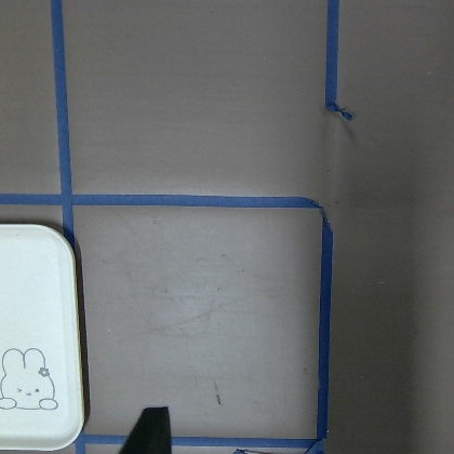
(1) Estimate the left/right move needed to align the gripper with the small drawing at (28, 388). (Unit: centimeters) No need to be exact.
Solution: left by 27 centimeters
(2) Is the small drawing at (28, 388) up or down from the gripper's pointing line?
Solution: down
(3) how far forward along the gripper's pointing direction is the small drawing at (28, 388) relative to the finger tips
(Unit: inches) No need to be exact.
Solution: roughly 12 inches
